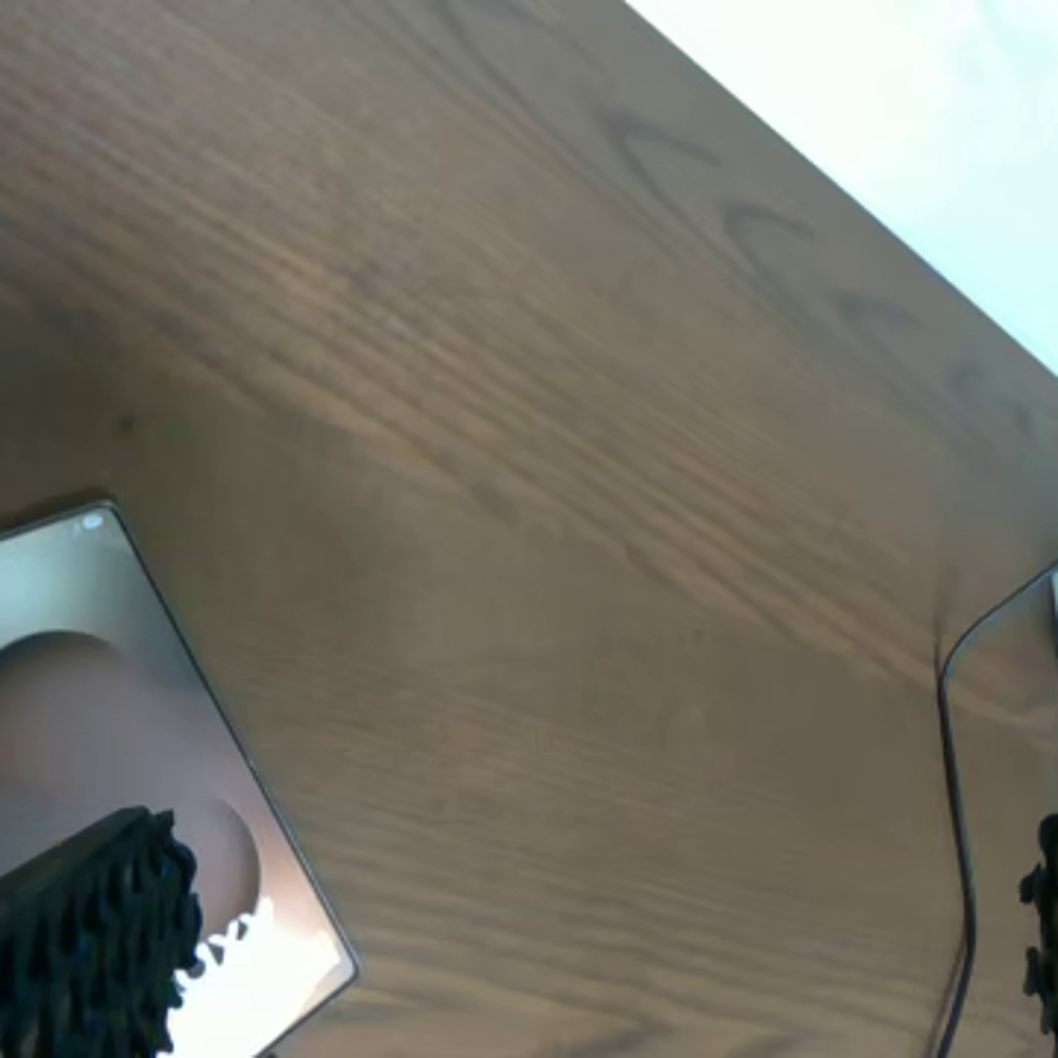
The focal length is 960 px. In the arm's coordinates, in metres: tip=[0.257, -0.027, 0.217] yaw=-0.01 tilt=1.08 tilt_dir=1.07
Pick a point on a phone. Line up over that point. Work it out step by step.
Phone: at (16, 674)
Where the gripper would land: (59, 923)
Gap right in the picture ≈ -0.028 m
Gap up in the picture ≈ 0.061 m
Picture right, in the arm's axes = (cos(yaw), sin(yaw)) = (cos(-0.01), sin(-0.01)) = (1.000, -0.010)
Picture up, in the arm's axes = (-sin(yaw), cos(yaw)) = (0.010, 1.000)
Move = gap right × picture right + gap up × picture up = -0.028 × (1.000, -0.010) + 0.061 × (0.010, 1.000) = (-0.027, 0.061) m
Goal = tip + move = (0.257, -0.027) + (-0.027, 0.061) = (0.230, 0.034) m
Distance to move = √((-0.027)² + 0.061²) = 0.067 m
Lined up before moving (within 0.02 m)? 0.067 ≥ 0.02, so no
